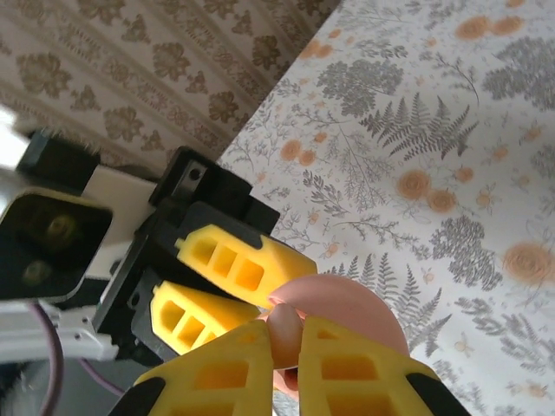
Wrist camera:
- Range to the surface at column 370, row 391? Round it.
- approximately 6 centimetres
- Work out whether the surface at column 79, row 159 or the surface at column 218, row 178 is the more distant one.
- the surface at column 218, row 178
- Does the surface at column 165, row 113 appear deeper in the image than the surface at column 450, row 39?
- yes
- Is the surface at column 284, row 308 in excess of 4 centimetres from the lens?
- yes
